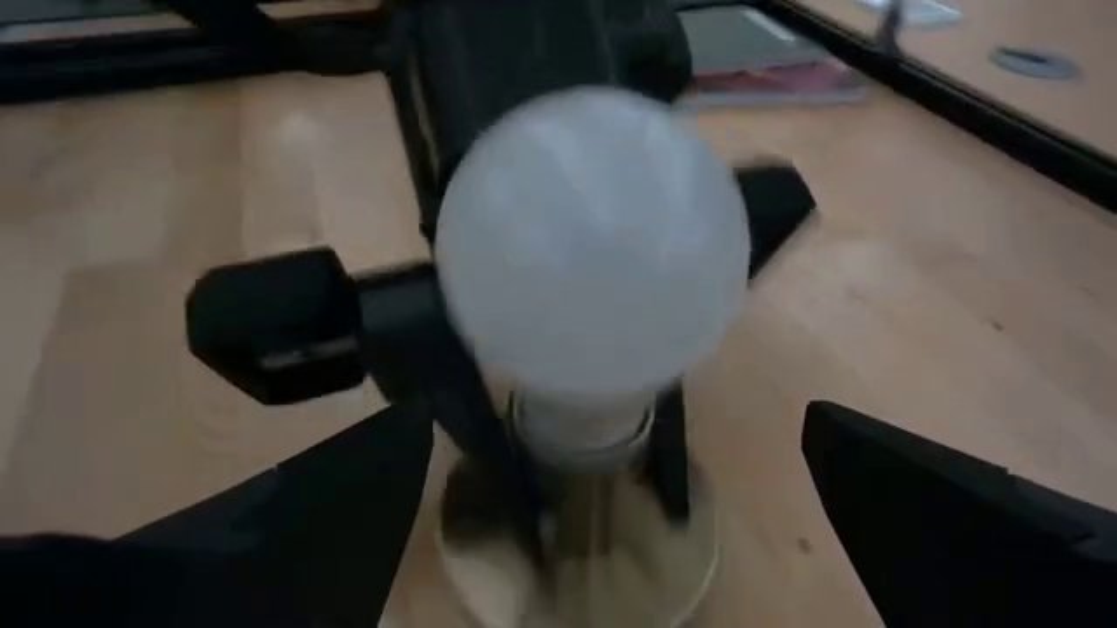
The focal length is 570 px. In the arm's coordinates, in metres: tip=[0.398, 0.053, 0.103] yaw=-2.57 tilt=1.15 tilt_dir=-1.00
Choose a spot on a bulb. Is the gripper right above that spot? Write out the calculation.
Bulb: pixel (590, 250)
Spot straight below the gripper: (600, 587)
Error right in the picture ~ -0.006 m
Error up in the picture ~ 0.003 m
Picture right, in the arm's axes = (cos(yaw), sin(yaw)) = (cos(-2.57), sin(-2.57)) = (-0.841, -0.541)
Picture up, in the arm's axes = (-sin(yaw), cos(yaw)) = (0.541, -0.841)
Move = error right * picture right + error up * picture up = -0.006 * (-0.841, -0.541) + 0.003 * (0.541, -0.841) = (0.007, 0.001) m
Target = tip + move = (0.398, 0.053) + (0.007, 0.001) = (0.405, 0.054) m
Length of the move = sqrt(0.007**2 + 0.001**2) = 0.007 m
Lined up (within 0.02 m)? 0.007 < 0.02, so yes
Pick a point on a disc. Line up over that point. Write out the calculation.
Disc: pixel (625, 574)
Spot straight below the gripper: (600, 587)
Error right in the picture ~ 0.009 m
Error up in the picture ~ 0.004 m
Picture right, in the arm's axes = (cos(yaw), sin(yaw)) = (cos(-2.57), sin(-2.57)) = (-0.841, -0.541)
Picture up, in the arm's axes = (-sin(yaw), cos(yaw)) = (0.541, -0.841)
Move = error right * picture right + error up * picture up = 0.009 * (-0.841, -0.541) + 0.004 * (0.541, -0.841) = (-0.005, -0.008) m
Target = tip + move = (0.398, 0.053) + (-0.005, -0.008) = (0.393, 0.045) m
Length of the move = sqrt((-0.005)**2 + (-0.008)**2) = 0.009 m
Lined up before the move (within 0.02 m)? 0.009 < 0.02, so yes
